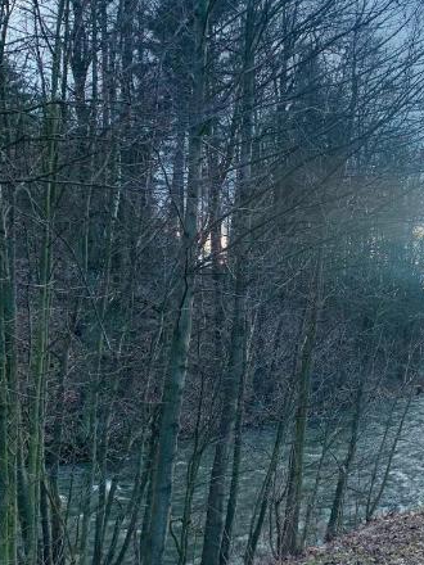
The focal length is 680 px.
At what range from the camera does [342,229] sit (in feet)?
32.4

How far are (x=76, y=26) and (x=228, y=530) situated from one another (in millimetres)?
7296

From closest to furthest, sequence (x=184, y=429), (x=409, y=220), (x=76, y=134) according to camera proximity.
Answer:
(x=76, y=134) < (x=409, y=220) < (x=184, y=429)

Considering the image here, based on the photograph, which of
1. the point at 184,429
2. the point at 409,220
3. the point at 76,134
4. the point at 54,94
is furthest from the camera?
the point at 184,429

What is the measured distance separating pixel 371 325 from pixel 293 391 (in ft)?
8.20

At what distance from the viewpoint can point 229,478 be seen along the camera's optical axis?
10.4m

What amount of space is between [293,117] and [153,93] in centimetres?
209

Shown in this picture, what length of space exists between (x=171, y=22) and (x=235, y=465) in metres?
6.19

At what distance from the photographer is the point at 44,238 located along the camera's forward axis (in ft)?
28.8

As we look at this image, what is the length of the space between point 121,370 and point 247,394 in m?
3.55

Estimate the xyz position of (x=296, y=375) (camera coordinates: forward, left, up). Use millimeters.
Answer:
(11569, -1447, -1582)

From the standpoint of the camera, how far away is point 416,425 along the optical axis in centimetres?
2571

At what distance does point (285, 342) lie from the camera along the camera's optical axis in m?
12.5

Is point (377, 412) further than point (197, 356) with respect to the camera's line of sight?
Yes

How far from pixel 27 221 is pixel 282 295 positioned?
4670 mm

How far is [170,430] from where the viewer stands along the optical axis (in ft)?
27.6

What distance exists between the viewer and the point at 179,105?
7.13 metres

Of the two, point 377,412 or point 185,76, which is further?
point 377,412

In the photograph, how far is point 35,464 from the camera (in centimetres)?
846

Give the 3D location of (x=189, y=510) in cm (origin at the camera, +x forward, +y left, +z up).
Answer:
(1029, 30, -336)

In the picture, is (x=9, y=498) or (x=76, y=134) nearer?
(x=76, y=134)

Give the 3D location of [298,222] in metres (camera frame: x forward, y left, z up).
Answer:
(9.41, -1.22, 0.84)

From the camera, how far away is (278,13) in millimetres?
8258
